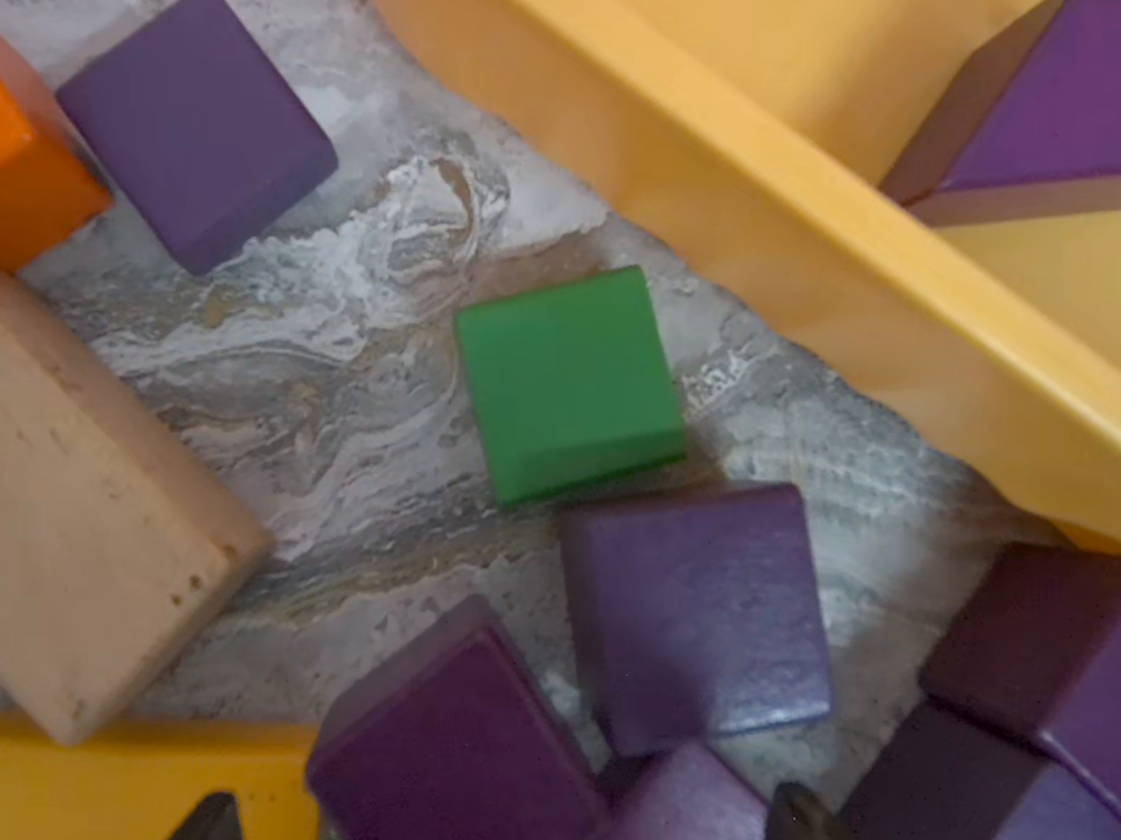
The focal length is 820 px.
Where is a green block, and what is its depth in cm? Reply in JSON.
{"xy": [561, 350], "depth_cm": 12.5}
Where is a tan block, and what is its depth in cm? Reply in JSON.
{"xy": [33, 502], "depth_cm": 10.4}
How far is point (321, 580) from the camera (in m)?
0.134
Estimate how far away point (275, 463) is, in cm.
13.5
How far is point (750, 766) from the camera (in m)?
0.136
